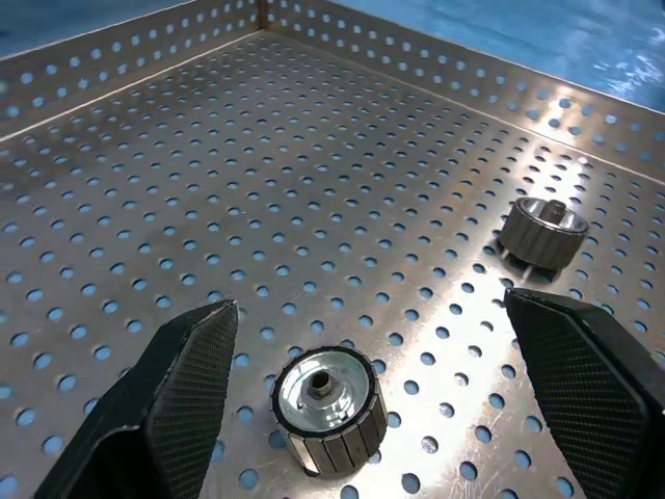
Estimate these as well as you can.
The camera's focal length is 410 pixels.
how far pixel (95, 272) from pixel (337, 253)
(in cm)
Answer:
roughly 14.8 cm
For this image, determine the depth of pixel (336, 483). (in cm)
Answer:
roughly 17.8 cm
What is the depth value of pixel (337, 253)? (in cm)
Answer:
roughly 26.7 cm
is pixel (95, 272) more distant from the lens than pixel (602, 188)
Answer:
no
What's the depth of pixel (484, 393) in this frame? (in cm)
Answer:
roughly 20.8 cm
